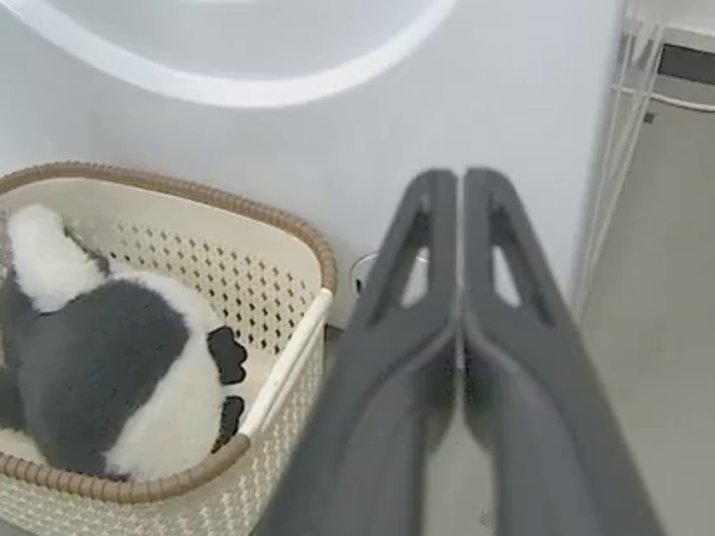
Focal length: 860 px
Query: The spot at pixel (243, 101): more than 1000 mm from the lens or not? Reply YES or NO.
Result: NO
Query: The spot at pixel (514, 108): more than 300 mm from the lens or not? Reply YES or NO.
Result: YES
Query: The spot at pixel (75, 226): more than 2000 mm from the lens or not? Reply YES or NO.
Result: NO
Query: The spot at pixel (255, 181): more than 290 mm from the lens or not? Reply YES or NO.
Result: YES
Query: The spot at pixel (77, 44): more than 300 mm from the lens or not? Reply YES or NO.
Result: YES
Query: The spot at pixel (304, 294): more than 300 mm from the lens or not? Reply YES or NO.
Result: YES
